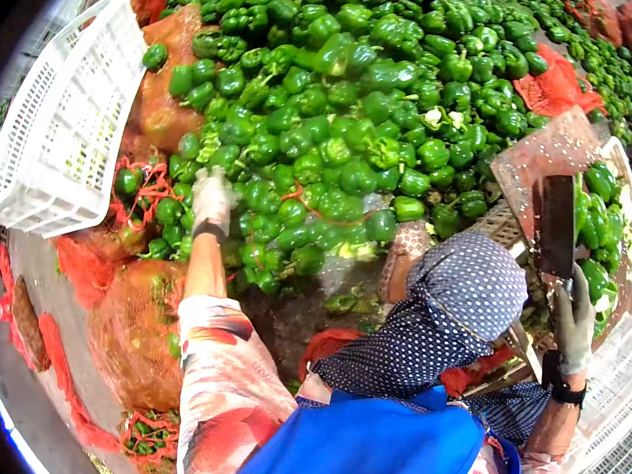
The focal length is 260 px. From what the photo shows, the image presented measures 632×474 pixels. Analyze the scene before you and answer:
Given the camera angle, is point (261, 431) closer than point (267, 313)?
Yes

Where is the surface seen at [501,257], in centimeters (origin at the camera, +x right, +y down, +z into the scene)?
(17.9, 1.9, 20.4)

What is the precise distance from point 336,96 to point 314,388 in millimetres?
589

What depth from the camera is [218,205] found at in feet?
1.463

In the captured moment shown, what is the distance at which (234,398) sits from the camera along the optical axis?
7.60 inches

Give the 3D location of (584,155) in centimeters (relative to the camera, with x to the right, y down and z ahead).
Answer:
(47.6, -16.7, 25.6)

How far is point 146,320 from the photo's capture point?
0.482 m

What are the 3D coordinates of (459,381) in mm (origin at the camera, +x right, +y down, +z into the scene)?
(373, 393, 538)

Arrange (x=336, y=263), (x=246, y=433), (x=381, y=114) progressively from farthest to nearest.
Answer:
(x=336, y=263)
(x=381, y=114)
(x=246, y=433)

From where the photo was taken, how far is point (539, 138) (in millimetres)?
272

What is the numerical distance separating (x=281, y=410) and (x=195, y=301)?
0.184 metres

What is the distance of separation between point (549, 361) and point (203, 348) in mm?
467

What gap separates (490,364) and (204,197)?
34.49 inches

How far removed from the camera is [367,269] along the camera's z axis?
2.086 ft

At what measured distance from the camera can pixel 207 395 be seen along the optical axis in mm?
190

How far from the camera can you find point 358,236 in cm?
62.8

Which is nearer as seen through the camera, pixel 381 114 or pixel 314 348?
pixel 381 114

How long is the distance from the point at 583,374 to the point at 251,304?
73.8cm

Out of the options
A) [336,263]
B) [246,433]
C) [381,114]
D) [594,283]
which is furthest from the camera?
[336,263]

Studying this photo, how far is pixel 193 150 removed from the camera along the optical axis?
22.42 inches

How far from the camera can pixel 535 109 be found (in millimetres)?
473

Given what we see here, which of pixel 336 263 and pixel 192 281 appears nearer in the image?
pixel 192 281

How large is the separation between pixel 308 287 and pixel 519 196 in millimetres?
533
